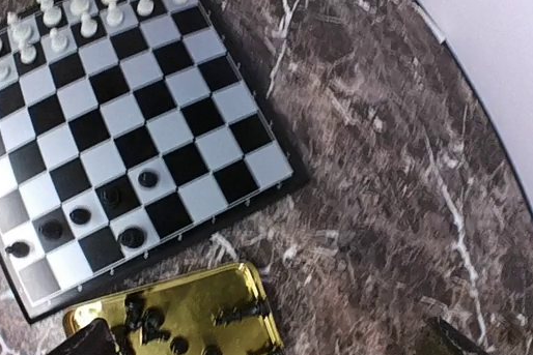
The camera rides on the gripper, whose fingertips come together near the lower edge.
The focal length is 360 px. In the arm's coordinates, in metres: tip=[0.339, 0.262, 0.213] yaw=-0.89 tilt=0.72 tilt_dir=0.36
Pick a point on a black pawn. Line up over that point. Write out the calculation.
Black pawn: at (20, 248)
Where the gripper would land: (202, 280)
Gap right in the picture ≈ -0.158 m
Gap up in the picture ≈ 0.016 m
Picture right, in the arm's axes = (cos(yaw), sin(yaw)) = (cos(-0.89), sin(-0.89)) = (0.629, -0.777)
Picture up, in the arm's axes = (-sin(yaw), cos(yaw)) = (0.777, 0.629)
Move = gap right · picture right + gap up · picture up = -0.158 · (0.629, -0.777) + 0.016 · (0.777, 0.629) = (-0.087, 0.133) m
Target = tip + move = (0.339, 0.262) + (-0.087, 0.133) = (0.252, 0.395) m
Distance to move = √((-0.087)² + 0.133²) = 0.159 m
Lined up before the move (within 0.02 m)? 0.159 ≥ 0.02, so no
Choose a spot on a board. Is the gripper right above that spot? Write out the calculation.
Board: at (156, 95)
Where the gripper would land: (202, 280)
Gap right in the picture ≈ -0.048 m
Gap up in the picture ≈ 0.156 m
Picture right, in the arm's axes = (cos(yaw), sin(yaw)) = (cos(-0.89), sin(-0.89)) = (0.629, -0.777)
Picture up, in the arm's axes = (-sin(yaw), cos(yaw)) = (0.777, 0.629)
Move = gap right · picture right + gap up · picture up = -0.048 · (0.629, -0.777) + 0.156 · (0.777, 0.629) = (0.091, 0.135) m
Target = tip + move = (0.339, 0.262) + (0.091, 0.135) = (0.430, 0.397) m
Distance to move = √(0.091² + 0.135²) = 0.163 m
Lined up (within 0.02 m)? 0.163 ≥ 0.02, so no
